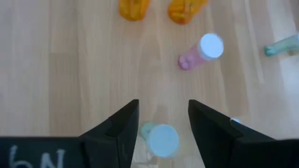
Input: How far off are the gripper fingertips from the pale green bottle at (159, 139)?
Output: 2.9 centimetres
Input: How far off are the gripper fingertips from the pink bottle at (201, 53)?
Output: 7.9 centimetres
